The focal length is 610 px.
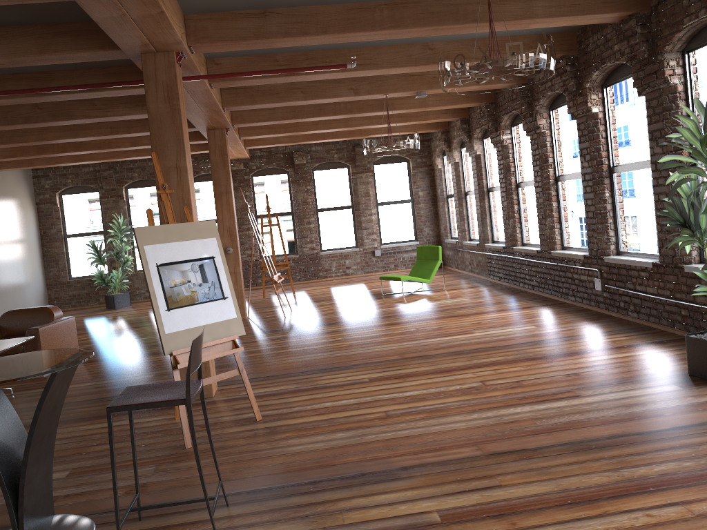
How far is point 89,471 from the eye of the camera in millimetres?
3994

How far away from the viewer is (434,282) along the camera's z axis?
12.1 meters

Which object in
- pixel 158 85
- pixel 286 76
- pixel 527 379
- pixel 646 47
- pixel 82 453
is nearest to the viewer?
pixel 82 453

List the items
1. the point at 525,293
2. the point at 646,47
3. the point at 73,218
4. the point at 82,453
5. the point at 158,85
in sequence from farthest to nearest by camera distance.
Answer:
the point at 73,218 > the point at 525,293 > the point at 646,47 > the point at 158,85 > the point at 82,453

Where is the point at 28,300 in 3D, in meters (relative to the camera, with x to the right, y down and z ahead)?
(-6.96, 1.37, 13.10)

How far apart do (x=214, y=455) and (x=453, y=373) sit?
272cm

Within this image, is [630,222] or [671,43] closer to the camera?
[671,43]

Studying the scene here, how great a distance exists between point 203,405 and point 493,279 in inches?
347

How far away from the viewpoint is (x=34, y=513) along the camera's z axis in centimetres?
302

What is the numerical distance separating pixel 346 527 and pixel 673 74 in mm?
5051

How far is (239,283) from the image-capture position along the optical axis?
32.2 feet

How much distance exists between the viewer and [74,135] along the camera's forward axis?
373 inches

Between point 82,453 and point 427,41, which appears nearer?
point 82,453

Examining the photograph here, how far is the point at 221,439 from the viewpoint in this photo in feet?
14.3

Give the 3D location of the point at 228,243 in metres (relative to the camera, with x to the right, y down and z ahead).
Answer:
(-1.99, 0.12, 9.78)

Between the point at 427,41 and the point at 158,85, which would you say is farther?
the point at 427,41

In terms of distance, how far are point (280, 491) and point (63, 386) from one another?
129 cm

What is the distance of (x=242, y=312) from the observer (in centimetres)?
982

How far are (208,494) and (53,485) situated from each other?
1.12 metres

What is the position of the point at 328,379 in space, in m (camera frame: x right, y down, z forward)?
(-0.23, 1.32, 5.64)

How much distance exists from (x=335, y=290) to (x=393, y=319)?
4.08 meters

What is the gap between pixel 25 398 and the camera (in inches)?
242

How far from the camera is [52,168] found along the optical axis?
46.1ft
